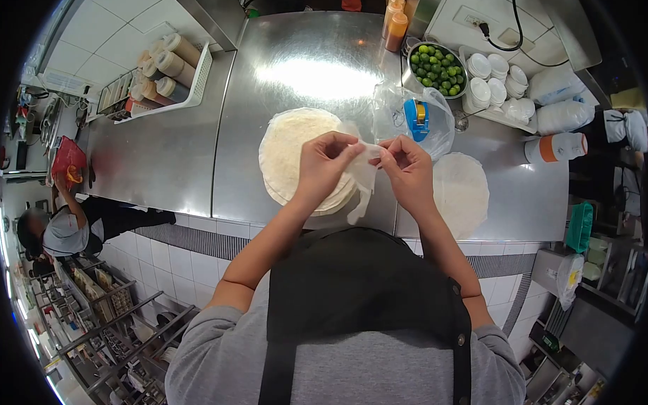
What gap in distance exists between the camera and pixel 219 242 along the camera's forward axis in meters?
1.581

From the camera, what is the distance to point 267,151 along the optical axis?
1.824 ft

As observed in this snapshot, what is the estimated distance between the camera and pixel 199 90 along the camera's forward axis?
1.834 ft

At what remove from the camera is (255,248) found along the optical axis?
1.134 ft

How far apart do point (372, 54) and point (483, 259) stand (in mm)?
1884

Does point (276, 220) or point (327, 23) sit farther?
point (327, 23)

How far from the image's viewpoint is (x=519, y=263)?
1.384 metres

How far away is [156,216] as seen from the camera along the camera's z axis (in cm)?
153.9

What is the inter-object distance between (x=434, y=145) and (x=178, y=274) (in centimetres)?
225.9

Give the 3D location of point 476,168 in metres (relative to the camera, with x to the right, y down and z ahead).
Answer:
(0.460, -0.102, 0.531)

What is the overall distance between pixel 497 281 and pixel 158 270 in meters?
3.421

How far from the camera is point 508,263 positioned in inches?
55.90

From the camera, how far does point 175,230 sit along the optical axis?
1650 mm

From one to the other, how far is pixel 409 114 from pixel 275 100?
0.385 meters

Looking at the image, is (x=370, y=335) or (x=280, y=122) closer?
(x=370, y=335)

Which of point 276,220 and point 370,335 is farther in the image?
point 276,220

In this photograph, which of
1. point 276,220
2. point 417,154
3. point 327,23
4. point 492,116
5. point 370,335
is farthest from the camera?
point 327,23

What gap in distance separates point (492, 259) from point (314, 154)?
204.8 centimetres

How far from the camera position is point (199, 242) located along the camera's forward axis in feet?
5.271

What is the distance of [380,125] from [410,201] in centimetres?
30.3

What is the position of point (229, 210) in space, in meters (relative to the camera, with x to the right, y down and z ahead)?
(-0.290, 0.024, 0.617)

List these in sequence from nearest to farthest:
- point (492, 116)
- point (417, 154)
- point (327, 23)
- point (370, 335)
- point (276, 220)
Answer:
point (370, 335) → point (417, 154) → point (276, 220) → point (492, 116) → point (327, 23)

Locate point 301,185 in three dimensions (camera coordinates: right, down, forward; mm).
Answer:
(-33, -25, 324)
